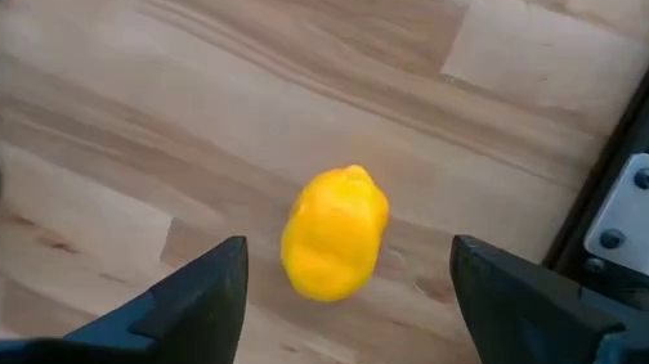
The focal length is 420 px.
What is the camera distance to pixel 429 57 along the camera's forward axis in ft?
0.70

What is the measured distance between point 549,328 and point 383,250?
0.17 m

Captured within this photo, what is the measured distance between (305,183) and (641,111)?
16.7cm

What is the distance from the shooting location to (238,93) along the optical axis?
0.766 feet

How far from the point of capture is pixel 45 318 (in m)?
0.28

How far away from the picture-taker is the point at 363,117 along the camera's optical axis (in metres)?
0.23

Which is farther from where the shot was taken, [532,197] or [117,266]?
[117,266]

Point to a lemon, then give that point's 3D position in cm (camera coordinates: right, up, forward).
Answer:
(336, 233), at (0.5, -2.3, 18.9)

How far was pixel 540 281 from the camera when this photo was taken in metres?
0.08

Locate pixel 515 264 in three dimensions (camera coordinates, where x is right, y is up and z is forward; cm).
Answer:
(4.0, -1.7, 8.8)

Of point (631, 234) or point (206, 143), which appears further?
point (206, 143)

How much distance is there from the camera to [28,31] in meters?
0.25

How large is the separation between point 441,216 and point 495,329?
146 mm

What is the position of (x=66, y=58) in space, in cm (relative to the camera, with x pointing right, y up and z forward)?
(-15.5, 7.4, 24.6)

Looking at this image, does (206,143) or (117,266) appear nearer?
(206,143)

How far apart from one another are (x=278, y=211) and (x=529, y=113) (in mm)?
143

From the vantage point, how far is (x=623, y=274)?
0.19m

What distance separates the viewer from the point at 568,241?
0.21 meters
